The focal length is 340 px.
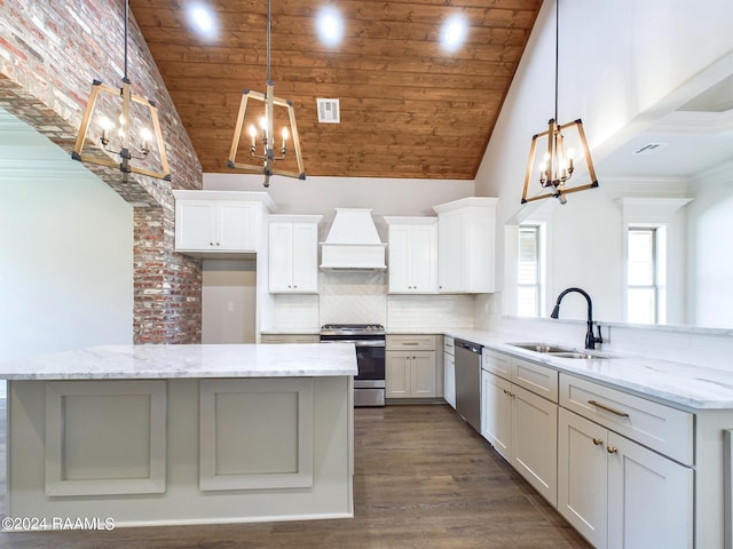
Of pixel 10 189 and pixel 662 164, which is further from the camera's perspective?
pixel 10 189

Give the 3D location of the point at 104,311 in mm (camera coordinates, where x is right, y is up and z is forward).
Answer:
(-3292, -468, 4246)

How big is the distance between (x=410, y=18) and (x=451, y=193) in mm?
2181

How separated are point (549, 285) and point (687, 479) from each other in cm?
207

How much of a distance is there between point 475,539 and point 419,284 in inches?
110

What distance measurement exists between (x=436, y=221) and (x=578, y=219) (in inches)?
71.5

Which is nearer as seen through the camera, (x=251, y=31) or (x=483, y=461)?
(x=483, y=461)

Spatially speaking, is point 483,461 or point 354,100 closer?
point 483,461

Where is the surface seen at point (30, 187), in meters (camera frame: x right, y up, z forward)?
(-4.19, 1.09, 4.21)

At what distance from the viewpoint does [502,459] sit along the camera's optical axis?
273cm

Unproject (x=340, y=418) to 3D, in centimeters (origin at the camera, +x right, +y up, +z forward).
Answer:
(-15, -84, 196)

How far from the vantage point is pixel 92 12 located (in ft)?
8.67

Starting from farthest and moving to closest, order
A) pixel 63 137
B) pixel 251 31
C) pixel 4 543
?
pixel 251 31 → pixel 63 137 → pixel 4 543

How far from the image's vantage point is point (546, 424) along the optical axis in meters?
2.09

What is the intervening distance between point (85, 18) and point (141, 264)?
2.09m

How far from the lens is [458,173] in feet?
15.5

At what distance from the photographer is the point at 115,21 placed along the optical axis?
2902 mm

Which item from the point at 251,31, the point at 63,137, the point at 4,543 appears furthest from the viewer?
the point at 251,31

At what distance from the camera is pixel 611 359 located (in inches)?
82.1

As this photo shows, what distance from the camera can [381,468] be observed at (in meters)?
2.59

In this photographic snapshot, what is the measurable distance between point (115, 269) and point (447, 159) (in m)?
4.53

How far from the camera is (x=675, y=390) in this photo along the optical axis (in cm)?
134

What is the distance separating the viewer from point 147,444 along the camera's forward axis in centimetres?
192
